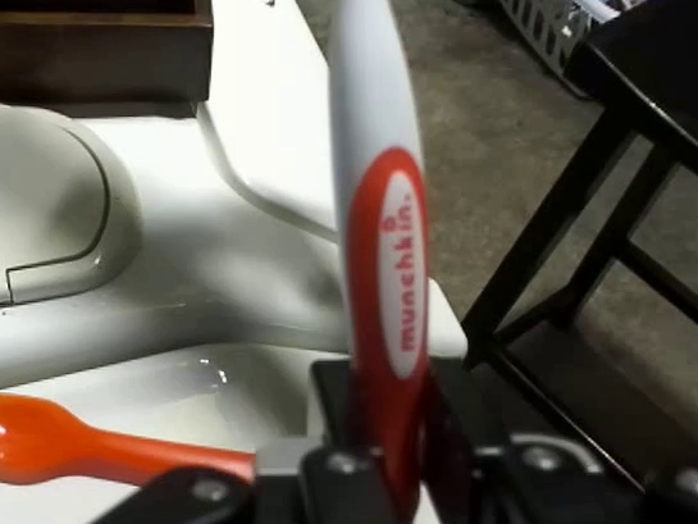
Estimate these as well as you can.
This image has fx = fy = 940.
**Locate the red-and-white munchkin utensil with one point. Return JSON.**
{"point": [393, 249]}

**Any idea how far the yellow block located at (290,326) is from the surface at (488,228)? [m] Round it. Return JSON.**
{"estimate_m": null}

